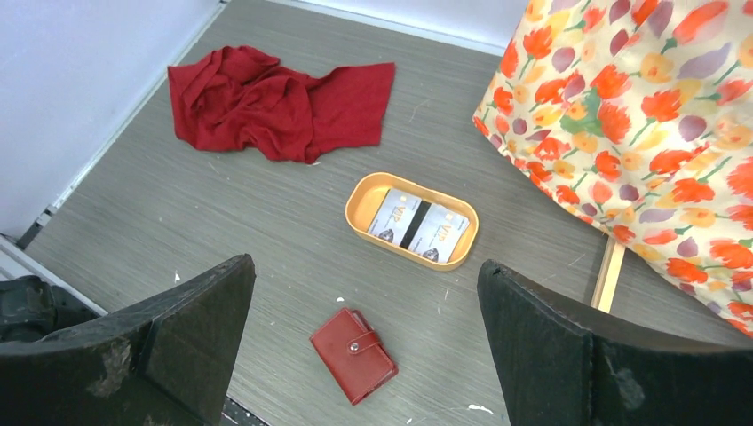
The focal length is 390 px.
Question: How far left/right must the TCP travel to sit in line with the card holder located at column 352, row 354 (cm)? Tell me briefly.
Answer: Should be 2.1 cm to the left.

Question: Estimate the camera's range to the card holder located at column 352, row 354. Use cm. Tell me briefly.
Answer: 50.5 cm.

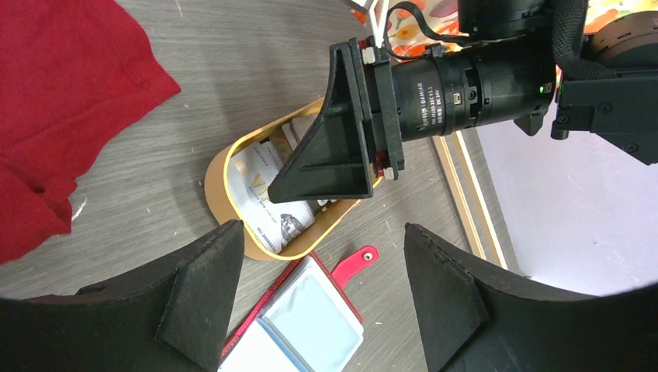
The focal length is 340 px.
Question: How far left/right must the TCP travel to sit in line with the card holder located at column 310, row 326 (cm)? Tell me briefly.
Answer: Should be 1.3 cm to the left.

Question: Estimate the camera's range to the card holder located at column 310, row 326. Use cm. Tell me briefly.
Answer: 28.0 cm.

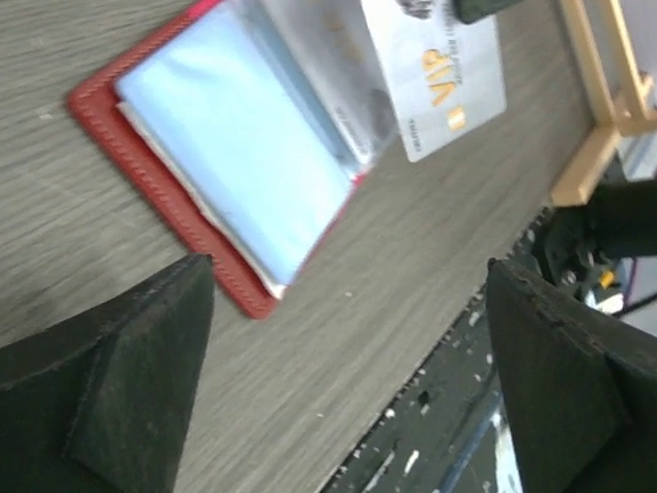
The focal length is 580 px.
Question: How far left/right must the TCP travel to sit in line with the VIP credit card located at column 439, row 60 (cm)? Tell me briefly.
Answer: Should be 3.6 cm to the right.

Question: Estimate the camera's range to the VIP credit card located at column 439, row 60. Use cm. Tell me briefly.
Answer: 23.5 cm.

